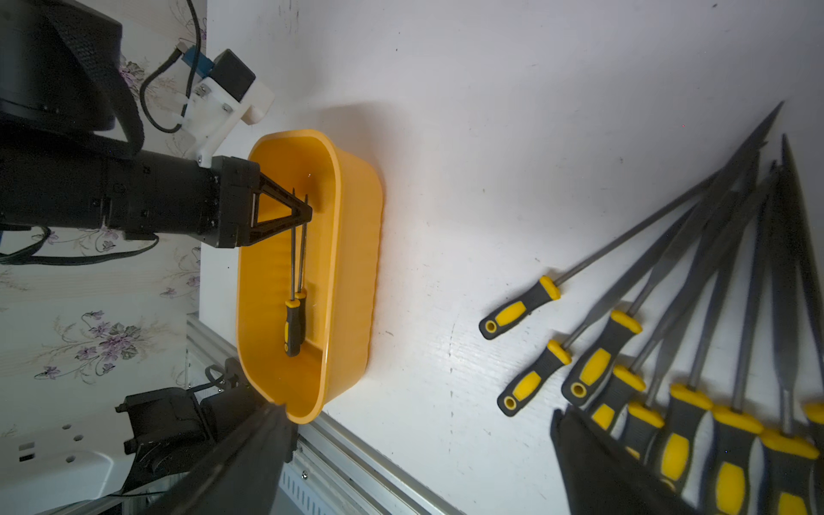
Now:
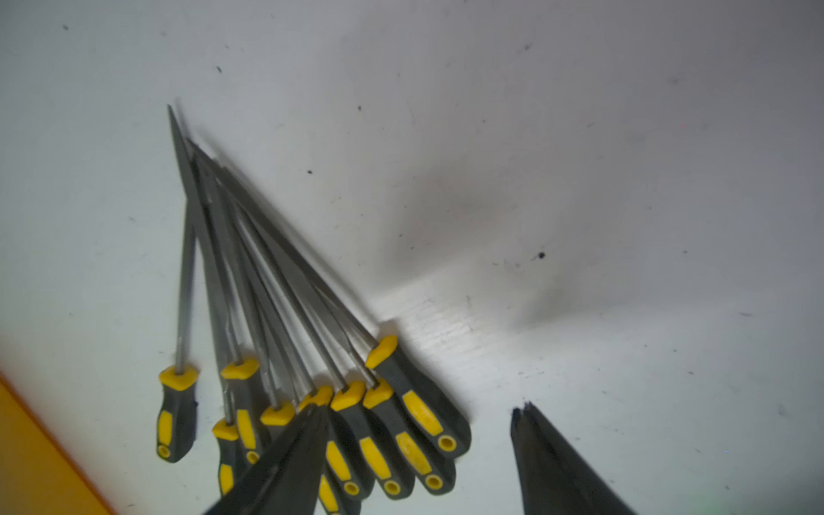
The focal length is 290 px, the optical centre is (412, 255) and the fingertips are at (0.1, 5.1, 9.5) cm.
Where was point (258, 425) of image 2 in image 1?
[609, 373]
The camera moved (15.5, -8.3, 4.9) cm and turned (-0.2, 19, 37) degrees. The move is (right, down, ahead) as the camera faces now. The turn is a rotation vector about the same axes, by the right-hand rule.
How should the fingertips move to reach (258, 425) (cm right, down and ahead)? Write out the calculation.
Same point in image 1: (609, 373)
Lens distortion: small
With the camera's turn undone = (609, 373) rotated by (0.2, -19, -37) degrees = (520, 261)
Parallax in x = 520 - 258 = 262 px
Pixels from centre = 520 - 412 = 108 px
Depth = (focal length × move right - pixels from centre × move ahead) / parallax = (290 × 15.5 - 108 × 4.9) / 262 = (4495 - 529.2) / 262 = 3965.8 / 262 = 15.1 cm
Right of the camera ≈ -8.0 cm
Down from the camera ≈ 8.3 cm
From the fingertips = (right, down, depth) - fingertips = (-8.0, 8.3, 15.1) - (0.1, 5.1, 9.5) = (-8.1, 3.2, 5.6) cm
Between the fingers? no
